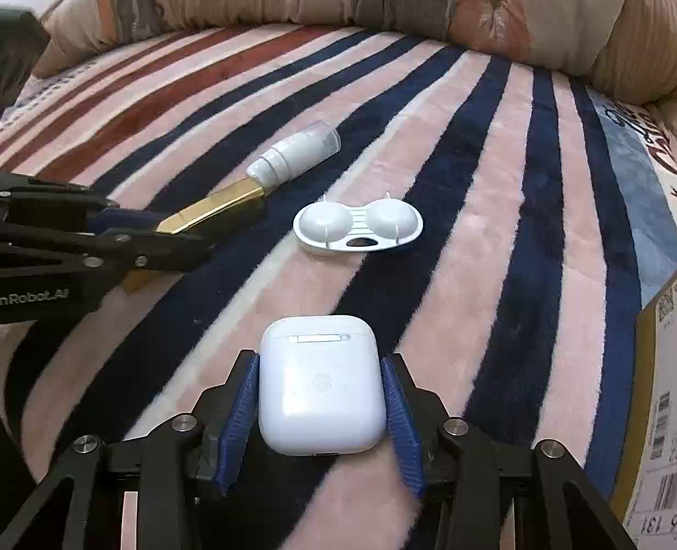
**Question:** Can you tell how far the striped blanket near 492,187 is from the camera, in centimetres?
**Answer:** 19.2

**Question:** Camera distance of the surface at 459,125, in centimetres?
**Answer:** 24.0

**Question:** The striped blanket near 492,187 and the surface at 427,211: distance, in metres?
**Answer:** 0.055

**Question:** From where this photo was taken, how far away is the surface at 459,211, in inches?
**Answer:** 7.0

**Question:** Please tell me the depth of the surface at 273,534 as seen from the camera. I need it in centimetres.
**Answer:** 8.6

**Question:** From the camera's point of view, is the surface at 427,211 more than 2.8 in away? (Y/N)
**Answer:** Y.

